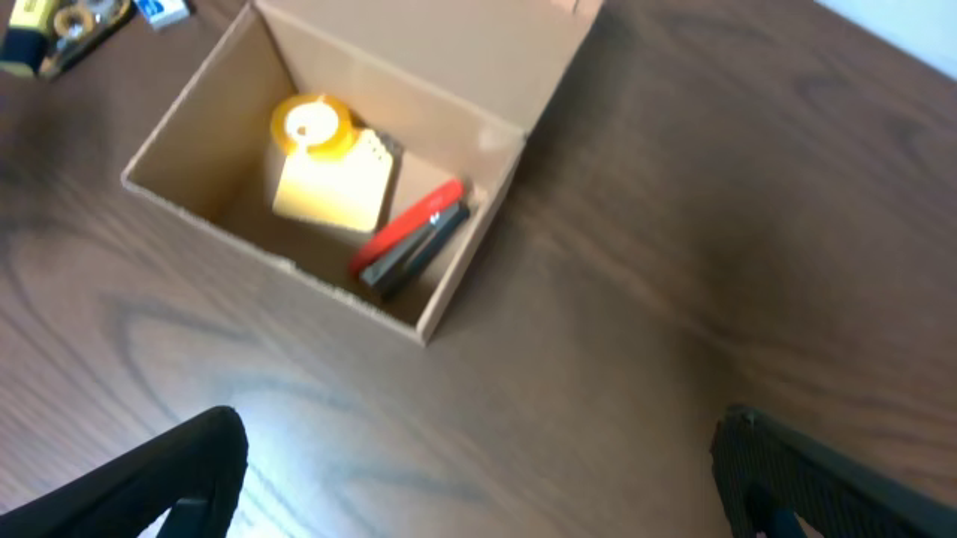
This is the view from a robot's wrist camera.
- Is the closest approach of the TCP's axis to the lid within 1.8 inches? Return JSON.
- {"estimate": false}
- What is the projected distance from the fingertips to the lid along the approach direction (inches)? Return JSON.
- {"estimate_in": 10.4}
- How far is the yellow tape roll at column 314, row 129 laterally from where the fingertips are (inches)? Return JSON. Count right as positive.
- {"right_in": -4.7}
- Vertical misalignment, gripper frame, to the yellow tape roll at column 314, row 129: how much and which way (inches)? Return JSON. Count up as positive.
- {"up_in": 0.6}
